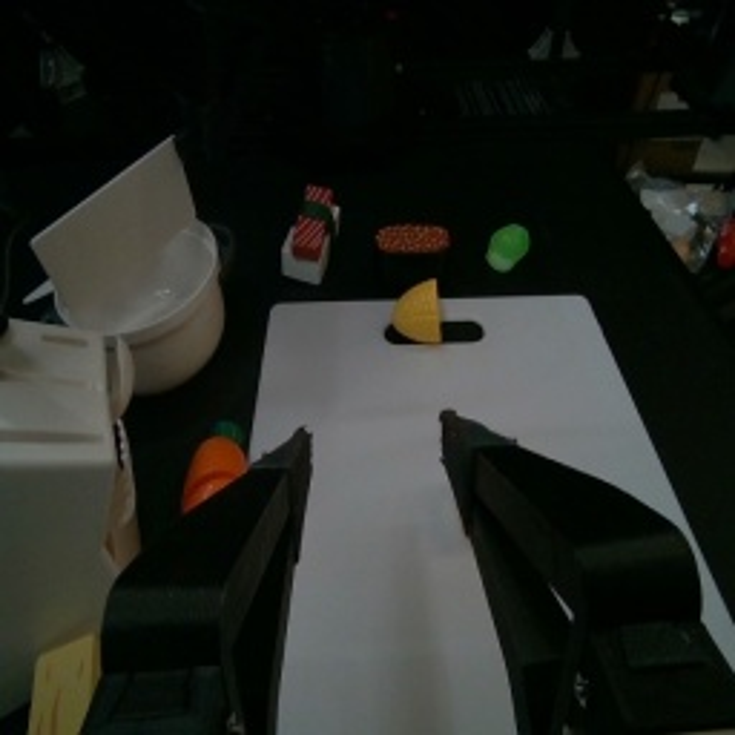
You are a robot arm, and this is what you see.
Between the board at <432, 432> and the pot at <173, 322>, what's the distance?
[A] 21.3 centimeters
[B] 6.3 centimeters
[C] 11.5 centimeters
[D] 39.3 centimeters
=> [A]
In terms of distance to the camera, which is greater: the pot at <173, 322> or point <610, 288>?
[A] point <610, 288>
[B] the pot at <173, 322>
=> [A]
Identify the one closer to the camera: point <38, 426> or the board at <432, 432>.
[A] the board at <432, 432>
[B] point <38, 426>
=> [B]
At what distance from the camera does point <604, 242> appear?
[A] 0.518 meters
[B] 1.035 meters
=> [A]
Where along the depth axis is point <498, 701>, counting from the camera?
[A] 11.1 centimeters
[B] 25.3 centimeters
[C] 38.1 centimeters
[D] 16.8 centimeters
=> [B]
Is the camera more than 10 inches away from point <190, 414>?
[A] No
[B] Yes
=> [B]
